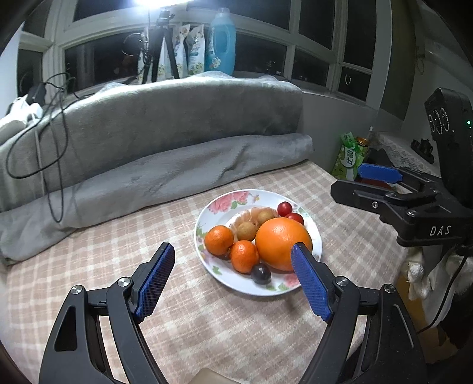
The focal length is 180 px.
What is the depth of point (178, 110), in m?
0.28
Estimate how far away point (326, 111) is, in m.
0.50
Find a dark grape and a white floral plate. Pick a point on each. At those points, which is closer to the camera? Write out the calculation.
Dark grape: at (261, 273), depth ~ 18.6 cm
White floral plate: at (220, 204), depth ~ 28.1 cm
Comparison: 18.6 < 28.1
Closer to the camera: dark grape
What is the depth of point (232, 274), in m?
0.20
